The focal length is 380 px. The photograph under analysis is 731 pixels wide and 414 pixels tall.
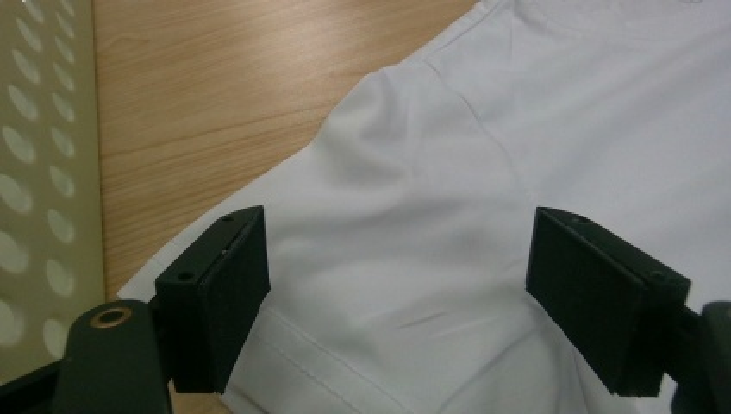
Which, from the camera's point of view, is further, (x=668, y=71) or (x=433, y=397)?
(x=668, y=71)

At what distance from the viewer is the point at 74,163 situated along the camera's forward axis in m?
0.113

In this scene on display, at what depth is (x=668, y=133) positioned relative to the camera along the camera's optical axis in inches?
5.37

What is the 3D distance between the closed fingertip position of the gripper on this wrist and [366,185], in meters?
0.023

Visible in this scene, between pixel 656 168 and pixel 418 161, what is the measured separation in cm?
8.3

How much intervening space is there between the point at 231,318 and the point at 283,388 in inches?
1.43

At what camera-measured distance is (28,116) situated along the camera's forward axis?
3.83 inches

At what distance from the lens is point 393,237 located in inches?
4.65

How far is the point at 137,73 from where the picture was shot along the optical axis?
157 millimetres

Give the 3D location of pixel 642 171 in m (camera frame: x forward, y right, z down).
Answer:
(0.128, 0.096, -0.012)

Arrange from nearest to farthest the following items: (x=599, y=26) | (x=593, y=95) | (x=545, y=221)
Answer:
(x=545, y=221), (x=593, y=95), (x=599, y=26)

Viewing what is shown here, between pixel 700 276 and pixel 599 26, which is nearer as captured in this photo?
pixel 700 276

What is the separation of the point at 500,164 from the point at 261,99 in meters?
0.095

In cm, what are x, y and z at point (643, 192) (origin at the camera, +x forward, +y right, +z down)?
(12.4, 9.3, -0.5)

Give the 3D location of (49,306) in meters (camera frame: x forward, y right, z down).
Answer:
(0.082, -0.070, 0.022)

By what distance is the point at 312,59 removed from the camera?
160mm

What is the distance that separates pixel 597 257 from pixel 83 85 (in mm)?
173

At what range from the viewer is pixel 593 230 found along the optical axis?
7.7 centimetres

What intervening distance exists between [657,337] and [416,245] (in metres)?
0.065

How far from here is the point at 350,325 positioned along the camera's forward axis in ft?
0.345

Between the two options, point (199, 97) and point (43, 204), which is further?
point (199, 97)

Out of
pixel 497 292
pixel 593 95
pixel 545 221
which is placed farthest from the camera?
pixel 593 95

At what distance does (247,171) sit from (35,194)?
5.7cm

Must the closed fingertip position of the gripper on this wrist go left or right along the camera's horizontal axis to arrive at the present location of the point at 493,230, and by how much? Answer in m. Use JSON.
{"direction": "right", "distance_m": 0.031}

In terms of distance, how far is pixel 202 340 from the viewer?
0.208 feet

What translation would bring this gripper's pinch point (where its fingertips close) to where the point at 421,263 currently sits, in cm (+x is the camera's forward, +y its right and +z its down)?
(0.0, 0.7, 0.9)

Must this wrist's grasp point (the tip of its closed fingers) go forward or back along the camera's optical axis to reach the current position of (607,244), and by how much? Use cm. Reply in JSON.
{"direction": "back", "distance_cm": 4.2}
